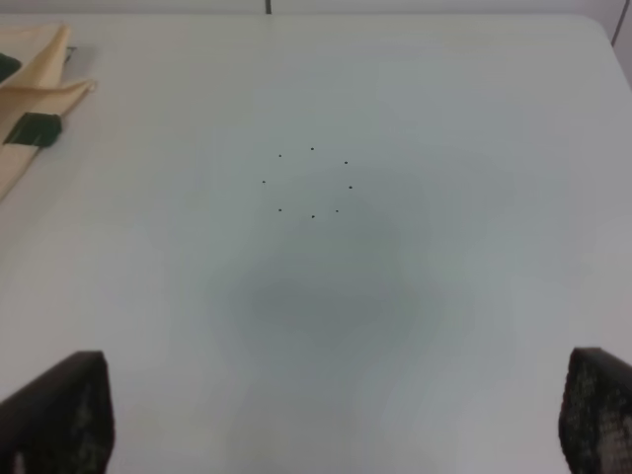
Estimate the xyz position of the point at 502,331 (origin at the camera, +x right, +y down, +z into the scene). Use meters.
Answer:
(0.120, 0.057, 0.380)

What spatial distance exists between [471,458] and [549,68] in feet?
1.29

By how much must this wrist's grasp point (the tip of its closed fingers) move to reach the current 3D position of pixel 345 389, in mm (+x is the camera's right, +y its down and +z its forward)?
(14, 59, 240)

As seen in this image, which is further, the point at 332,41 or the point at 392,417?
the point at 332,41

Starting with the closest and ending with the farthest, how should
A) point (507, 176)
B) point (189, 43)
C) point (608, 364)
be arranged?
point (608, 364) → point (507, 176) → point (189, 43)

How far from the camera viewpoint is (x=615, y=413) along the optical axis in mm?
101

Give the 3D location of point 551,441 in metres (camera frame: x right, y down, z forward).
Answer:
(0.131, 0.111, 0.332)

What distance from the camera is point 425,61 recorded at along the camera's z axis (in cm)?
58.9

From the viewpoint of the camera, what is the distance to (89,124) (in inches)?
21.80

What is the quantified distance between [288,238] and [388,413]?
0.505ft

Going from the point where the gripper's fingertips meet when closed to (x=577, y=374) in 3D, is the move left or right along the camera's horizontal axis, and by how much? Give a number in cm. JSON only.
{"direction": "right", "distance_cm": 4.5}

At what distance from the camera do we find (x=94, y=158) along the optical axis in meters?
0.52

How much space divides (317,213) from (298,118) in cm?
12.2

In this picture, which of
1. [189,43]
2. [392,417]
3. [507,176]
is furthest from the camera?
[189,43]

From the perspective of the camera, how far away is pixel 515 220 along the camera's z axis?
0.44 meters

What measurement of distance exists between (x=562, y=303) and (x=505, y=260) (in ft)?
0.16

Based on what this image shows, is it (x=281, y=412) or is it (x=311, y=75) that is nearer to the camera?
(x=281, y=412)

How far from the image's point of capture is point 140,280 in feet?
1.40

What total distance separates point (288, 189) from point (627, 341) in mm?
262

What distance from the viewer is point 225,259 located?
0.43 meters

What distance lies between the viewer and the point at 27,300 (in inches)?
16.57

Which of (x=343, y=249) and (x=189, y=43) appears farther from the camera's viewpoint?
(x=189, y=43)

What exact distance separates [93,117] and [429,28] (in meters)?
0.35

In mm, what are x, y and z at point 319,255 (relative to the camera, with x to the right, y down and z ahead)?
(4, 10, 432)

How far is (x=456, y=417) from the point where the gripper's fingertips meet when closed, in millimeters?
248

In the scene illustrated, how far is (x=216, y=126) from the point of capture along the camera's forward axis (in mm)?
541

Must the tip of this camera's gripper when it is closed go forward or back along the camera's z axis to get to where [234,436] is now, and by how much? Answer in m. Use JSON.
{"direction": "forward", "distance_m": 0.225}
